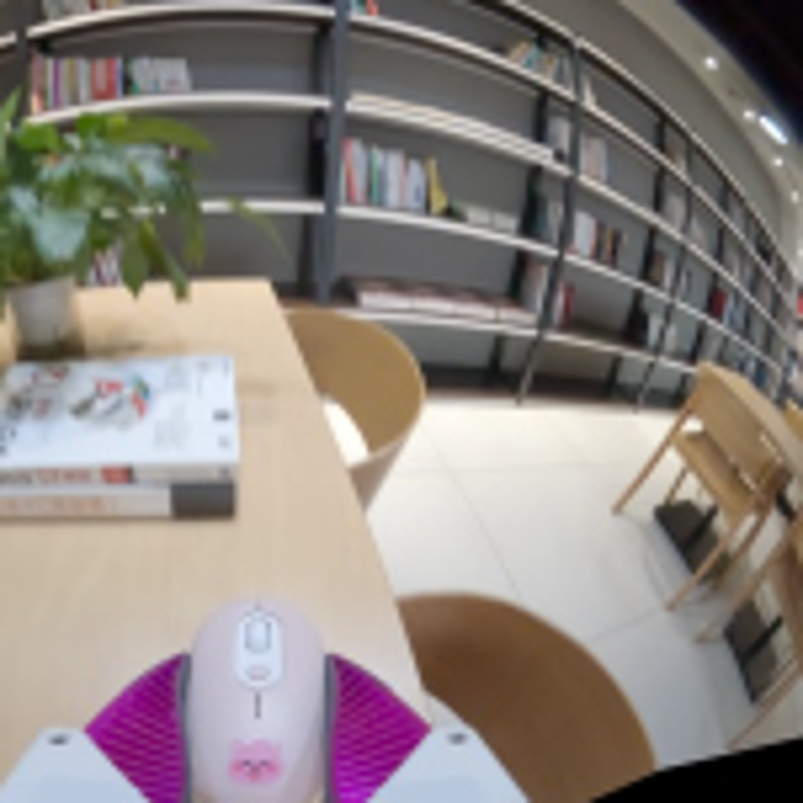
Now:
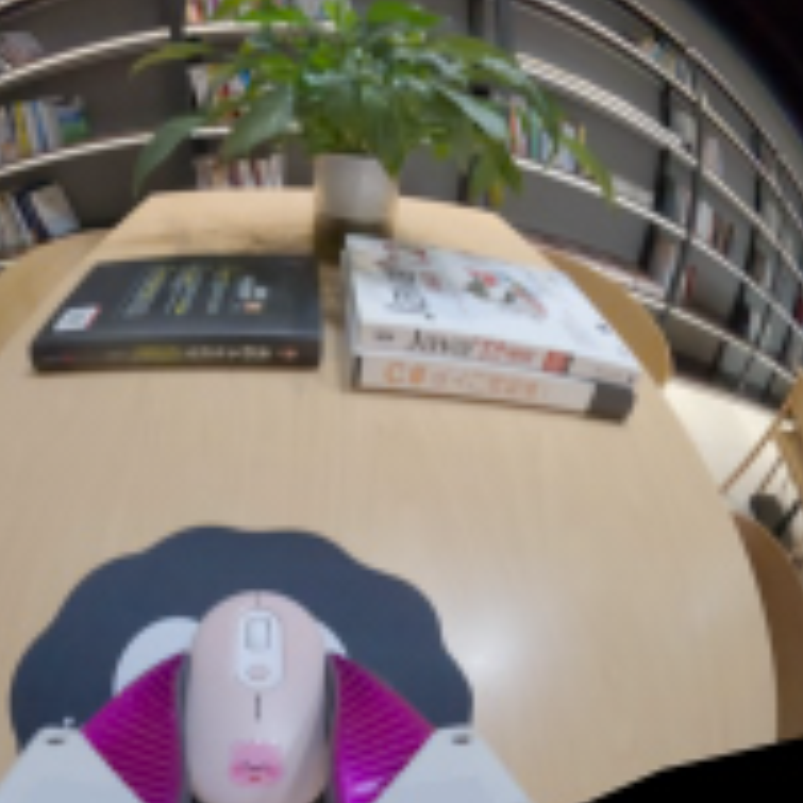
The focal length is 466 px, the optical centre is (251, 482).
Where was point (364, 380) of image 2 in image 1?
out of view
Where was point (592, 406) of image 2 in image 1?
[177, 509]
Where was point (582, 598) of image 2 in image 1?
[57, 703]
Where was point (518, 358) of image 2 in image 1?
[76, 478]
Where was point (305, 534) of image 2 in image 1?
out of view
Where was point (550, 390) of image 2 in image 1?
[118, 502]
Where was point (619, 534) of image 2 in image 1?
[139, 646]
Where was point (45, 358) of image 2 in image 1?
out of view
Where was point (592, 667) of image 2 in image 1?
hidden
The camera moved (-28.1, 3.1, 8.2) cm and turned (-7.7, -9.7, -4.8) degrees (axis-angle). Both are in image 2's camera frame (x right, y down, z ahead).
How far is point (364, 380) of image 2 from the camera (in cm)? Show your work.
In image 1: out of view, so can't triangulate
Estimated depth ~ 32.9 cm
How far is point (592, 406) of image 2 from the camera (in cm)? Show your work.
In image 1: (177, 509)
Lens distortion: too large to triangulate
Estimated depth ~ 31.1 cm
